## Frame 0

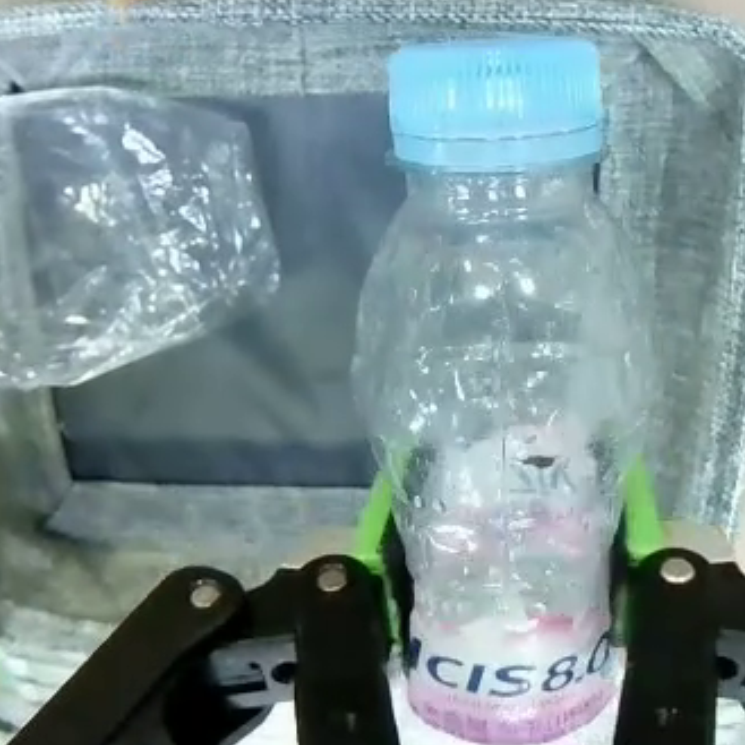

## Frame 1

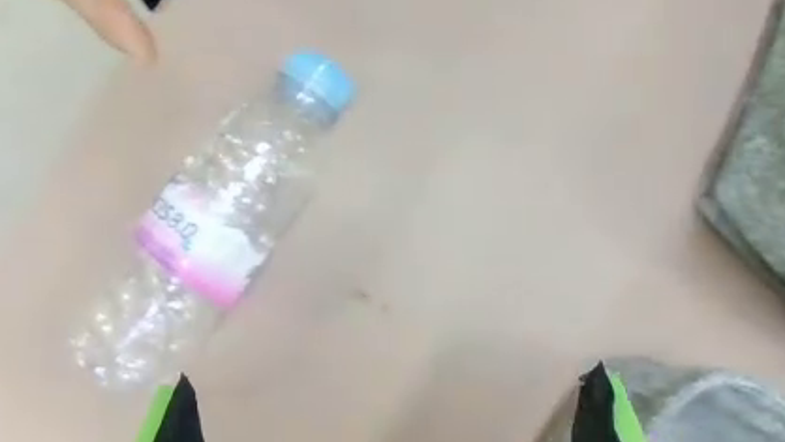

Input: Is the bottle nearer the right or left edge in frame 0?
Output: Right
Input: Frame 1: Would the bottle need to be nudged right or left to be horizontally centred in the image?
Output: Right
